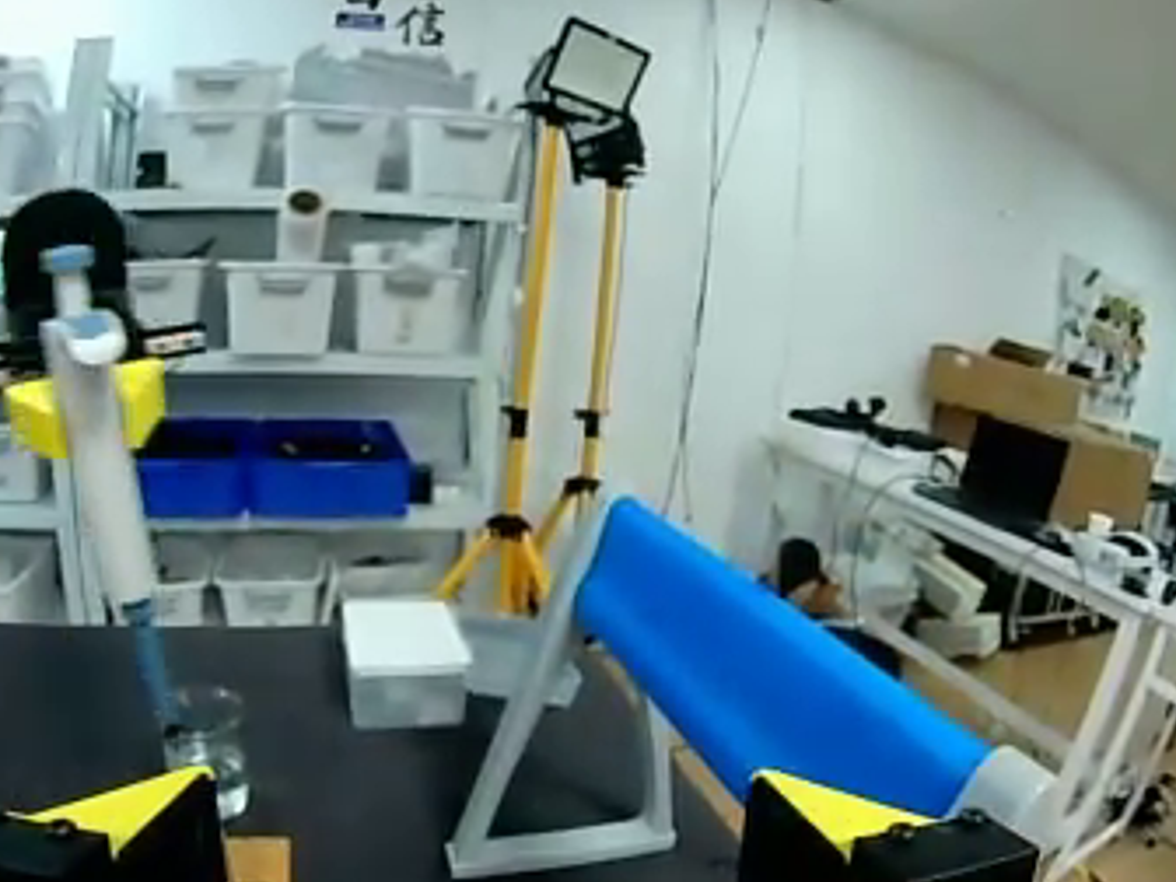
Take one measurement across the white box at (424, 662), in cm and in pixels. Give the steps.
Actual size ≈ 10.5 cm
Endpoints: (349, 666), (471, 660)
Size in pixels = √((471 − 349)² + (666 − 660)²) = 122 px
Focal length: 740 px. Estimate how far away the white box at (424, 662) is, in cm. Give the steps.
Depth = focal length × actual size / size in pixels = 740 × 10.5 / 122 = 63.7 cm
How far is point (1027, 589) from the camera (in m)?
2.545
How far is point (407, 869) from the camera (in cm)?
46.1
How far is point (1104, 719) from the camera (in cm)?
119.0
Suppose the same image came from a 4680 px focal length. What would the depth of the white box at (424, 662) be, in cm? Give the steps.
Depth = focal length × actual size / size in pixels = 4680 × 10.5 / 122 = 402.8 cm
